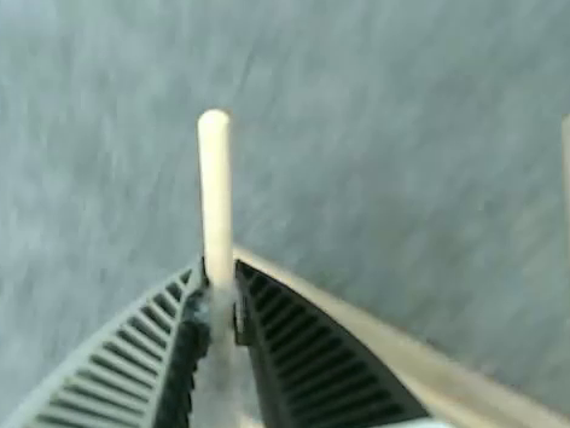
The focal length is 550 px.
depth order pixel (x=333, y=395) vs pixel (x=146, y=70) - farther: pixel (x=146, y=70)
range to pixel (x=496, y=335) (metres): 0.227
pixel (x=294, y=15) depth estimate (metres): 0.213
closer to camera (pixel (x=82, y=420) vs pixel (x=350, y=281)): pixel (x=82, y=420)
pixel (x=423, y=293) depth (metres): 0.223
